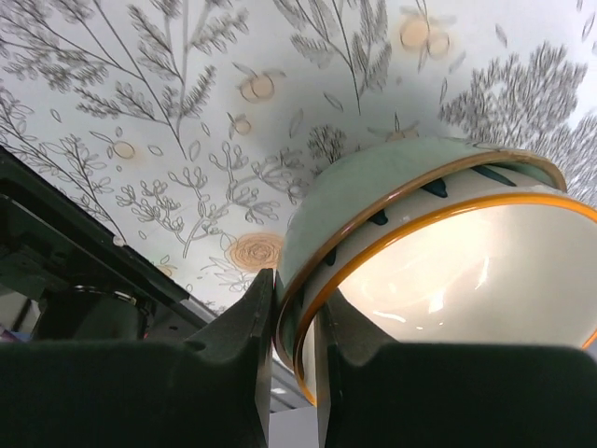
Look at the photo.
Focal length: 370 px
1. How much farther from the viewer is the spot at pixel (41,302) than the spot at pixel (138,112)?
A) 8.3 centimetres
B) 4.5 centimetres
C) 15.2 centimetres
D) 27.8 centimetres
A
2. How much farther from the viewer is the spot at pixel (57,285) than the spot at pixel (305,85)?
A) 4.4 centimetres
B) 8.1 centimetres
B
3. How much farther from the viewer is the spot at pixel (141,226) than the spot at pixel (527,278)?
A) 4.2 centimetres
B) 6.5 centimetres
A
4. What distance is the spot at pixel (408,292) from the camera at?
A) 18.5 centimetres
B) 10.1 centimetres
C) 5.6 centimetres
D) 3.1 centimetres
A
